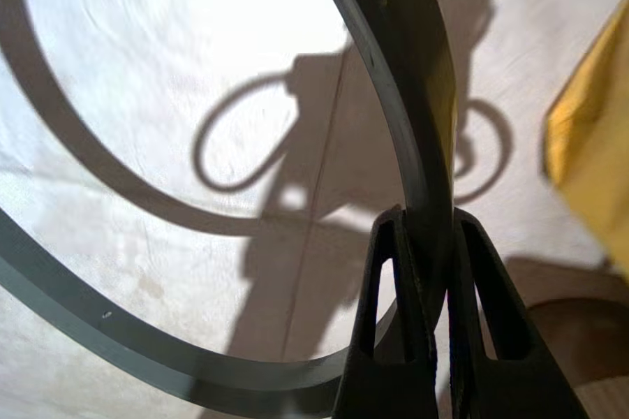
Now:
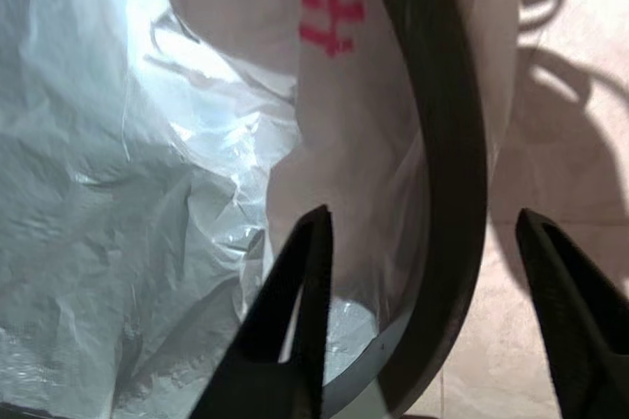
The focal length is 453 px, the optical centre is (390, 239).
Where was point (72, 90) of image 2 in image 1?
out of view
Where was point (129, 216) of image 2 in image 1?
out of view
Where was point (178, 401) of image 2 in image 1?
out of view
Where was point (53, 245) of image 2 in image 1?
out of view
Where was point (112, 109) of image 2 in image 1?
out of view
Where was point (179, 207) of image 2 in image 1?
out of view
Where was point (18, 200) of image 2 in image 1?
out of view
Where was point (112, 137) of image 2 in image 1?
out of view
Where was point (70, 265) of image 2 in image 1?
out of view
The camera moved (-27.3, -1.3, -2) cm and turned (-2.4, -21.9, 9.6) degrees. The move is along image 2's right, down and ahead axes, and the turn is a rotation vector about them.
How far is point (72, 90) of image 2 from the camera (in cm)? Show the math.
Match in image 1: out of view, so can't triangulate
Estimated depth ~ 19.7 cm
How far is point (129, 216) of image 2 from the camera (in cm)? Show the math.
Match in image 1: out of view, so can't triangulate
Estimated depth ~ 21.3 cm
